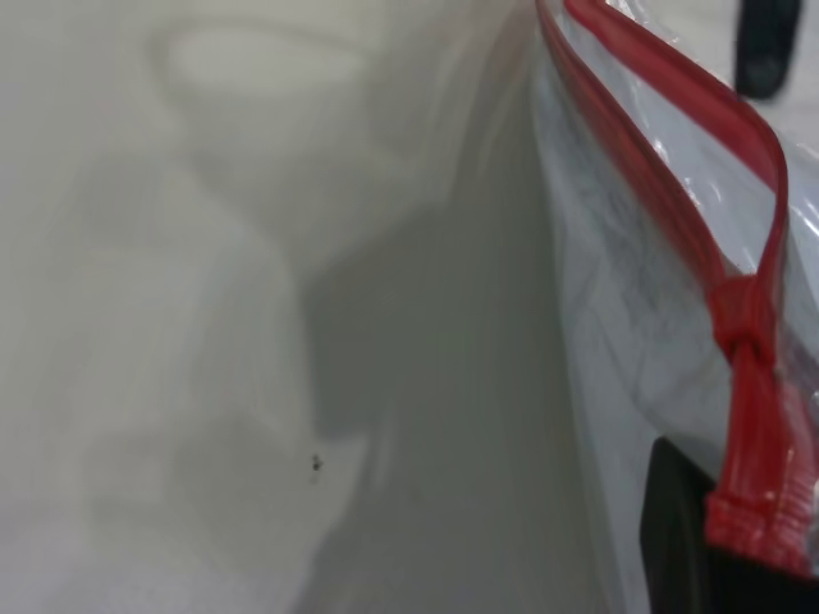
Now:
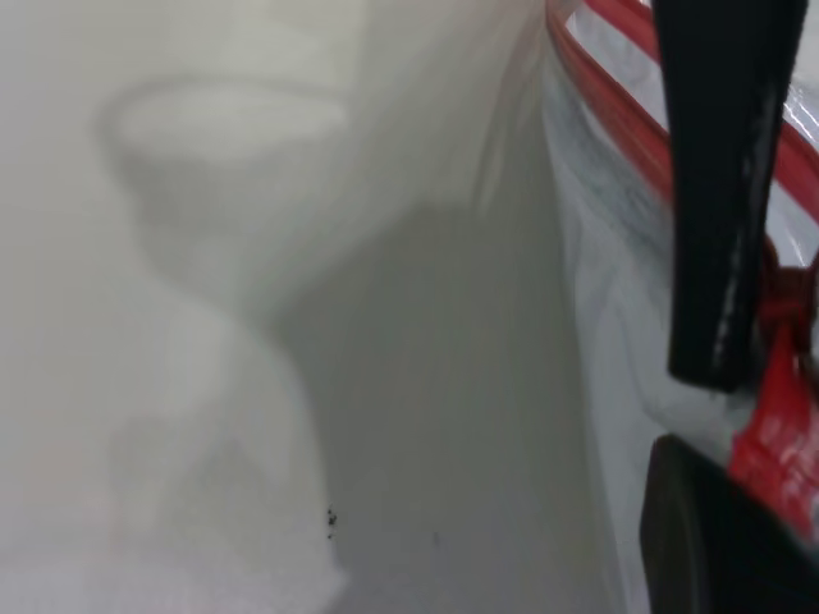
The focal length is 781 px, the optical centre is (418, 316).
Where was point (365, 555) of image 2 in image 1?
[343, 507]
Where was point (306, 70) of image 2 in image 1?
[314, 55]
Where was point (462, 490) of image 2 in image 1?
[438, 455]
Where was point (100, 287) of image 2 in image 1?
[105, 235]
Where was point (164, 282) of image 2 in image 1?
[166, 236]
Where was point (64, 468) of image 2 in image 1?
[59, 400]
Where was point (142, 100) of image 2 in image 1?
[156, 66]
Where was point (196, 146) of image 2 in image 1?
[205, 113]
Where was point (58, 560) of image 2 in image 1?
[47, 486]
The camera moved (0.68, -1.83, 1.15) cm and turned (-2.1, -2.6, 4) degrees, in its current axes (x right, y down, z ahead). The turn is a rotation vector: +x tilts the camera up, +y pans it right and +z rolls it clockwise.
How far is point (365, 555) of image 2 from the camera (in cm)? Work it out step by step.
In image 1: (343, 507)
Lens distortion: small
With the camera's turn undone = (343, 507) rotated by (2.1, 2.6, -4) degrees = (391, 480)
Shift in y = 480 − 555 = -75 px
Pixels from centre = 480 − 316 = 164 px
Depth = (focal length × move down − pixels from centre × move ahead) ÷ shift = (781 × (-1.83) − 164 × 1.15) ÷ (-75) = (-1429.23 − 188.6) ÷ (-75) = -1617.83 ÷ (-75) = 21.6 cm
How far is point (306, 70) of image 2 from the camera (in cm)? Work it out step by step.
In image 1: (314, 55)
Lens distortion: small
With the camera's turn undone = (314, 55) rotated by (2.1, 2.6, -4) degrees = (330, 31)
Shift in y = 31 − 70 = -39 px
Pixels from centre = 31 − 316 = -285 px
Depth = (focal length × move down − pixels from centre × move ahead) ÷ shift = (781 × (-1.83) − (-285) × 1.15) ÷ (-39) = (-1429.23 − (-327.75)) ÷ (-39) = -1101.48 ÷ (-39) = 28.2 cm
